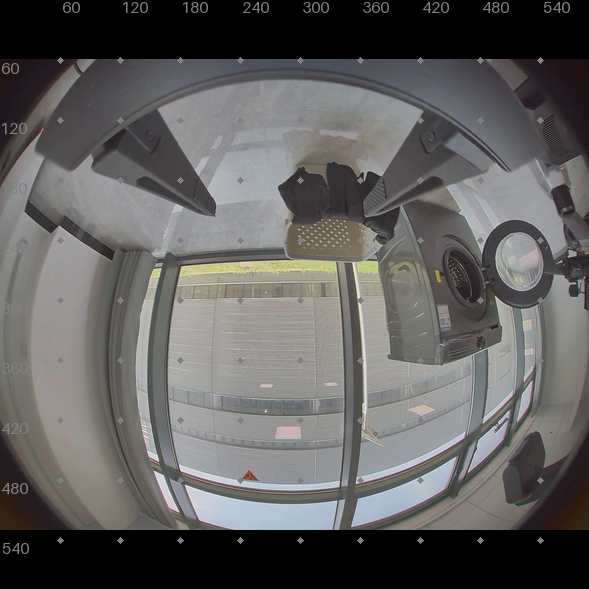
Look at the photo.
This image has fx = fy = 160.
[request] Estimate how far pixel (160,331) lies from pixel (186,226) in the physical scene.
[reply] 83.1 centimetres
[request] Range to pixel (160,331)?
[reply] 102.2 centimetres
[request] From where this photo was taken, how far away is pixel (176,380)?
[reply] 101.6 centimetres
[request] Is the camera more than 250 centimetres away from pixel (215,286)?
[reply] No
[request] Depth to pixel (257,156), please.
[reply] 51.5 centimetres
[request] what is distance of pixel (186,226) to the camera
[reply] 88.8 centimetres
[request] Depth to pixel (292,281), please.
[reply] 124.3 centimetres
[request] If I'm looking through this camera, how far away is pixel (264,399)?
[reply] 99.2 centimetres
